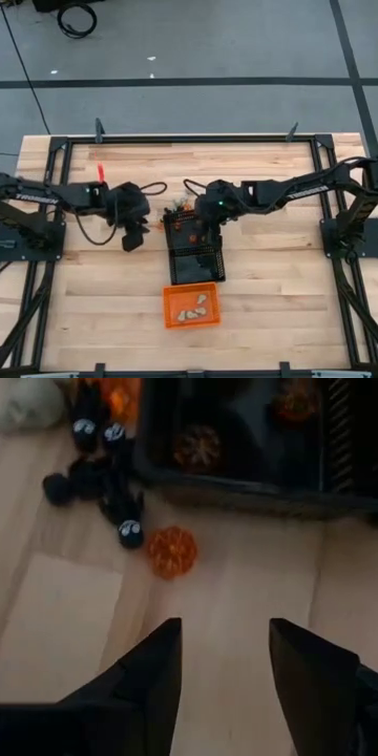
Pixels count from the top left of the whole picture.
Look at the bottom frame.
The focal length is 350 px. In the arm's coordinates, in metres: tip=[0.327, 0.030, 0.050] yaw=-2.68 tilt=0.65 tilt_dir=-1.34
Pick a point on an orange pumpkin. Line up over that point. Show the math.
Orange pumpkin: pixel (171, 549)
Where the gripper would land: (204, 649)
Gap right in the picture: about -0.017 m
Gap up in the picture: about 0.046 m
Picture right, in the arm's axes = (cos(yaw), sin(yaw)) = (cos(-2.68), sin(-2.68)) = (-0.895, -0.445)
Picture up, in the arm's axes = (-sin(yaw), cos(yaw)) = (0.445, -0.895)
Move = gap right * picture right + gap up * picture up = -0.017 * (-0.895, -0.445) + 0.046 * (0.445, -0.895) = (0.036, -0.034) m
Target = tip + move = (0.327, 0.030) + (0.036, -0.034) = (0.363, -0.004) m
Distance to move = sqrt(0.036^2 + (-0.034)^2) = 0.050 m
Lined up before the move (within 0.02 m)? 0.050 >= 0.02, so no
